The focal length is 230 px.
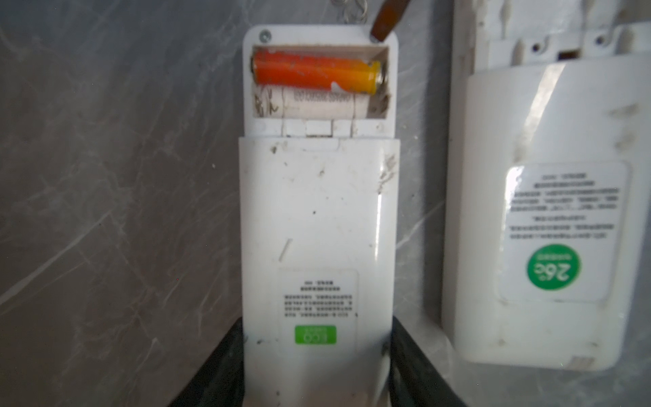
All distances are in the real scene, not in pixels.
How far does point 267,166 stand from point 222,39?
0.197 feet

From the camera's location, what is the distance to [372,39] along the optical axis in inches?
2.94

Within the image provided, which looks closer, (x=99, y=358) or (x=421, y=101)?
(x=421, y=101)

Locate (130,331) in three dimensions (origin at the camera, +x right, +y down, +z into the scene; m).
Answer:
(-0.106, 0.070, 0.129)

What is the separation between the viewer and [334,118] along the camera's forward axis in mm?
79

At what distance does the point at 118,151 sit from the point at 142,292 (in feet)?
0.23

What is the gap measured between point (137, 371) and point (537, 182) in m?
0.21

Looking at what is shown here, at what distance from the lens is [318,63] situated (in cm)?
7.5

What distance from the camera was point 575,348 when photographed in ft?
0.25

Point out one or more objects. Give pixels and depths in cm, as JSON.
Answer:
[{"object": "red-orange battery", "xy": [314, 74], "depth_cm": 7.5}, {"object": "remote", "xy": [317, 211], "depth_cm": 7.7}]

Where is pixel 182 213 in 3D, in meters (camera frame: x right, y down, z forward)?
(-0.066, 0.006, 0.111)

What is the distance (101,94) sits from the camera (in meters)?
0.11

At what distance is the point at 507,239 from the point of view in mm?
73

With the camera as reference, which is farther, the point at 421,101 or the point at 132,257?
the point at 132,257

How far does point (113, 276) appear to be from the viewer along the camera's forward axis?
4.91 inches

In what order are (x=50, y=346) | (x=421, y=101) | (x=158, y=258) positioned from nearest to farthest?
(x=421, y=101) < (x=158, y=258) < (x=50, y=346)

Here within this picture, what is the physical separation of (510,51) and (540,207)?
0.04 metres

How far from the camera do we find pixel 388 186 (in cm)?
7.6
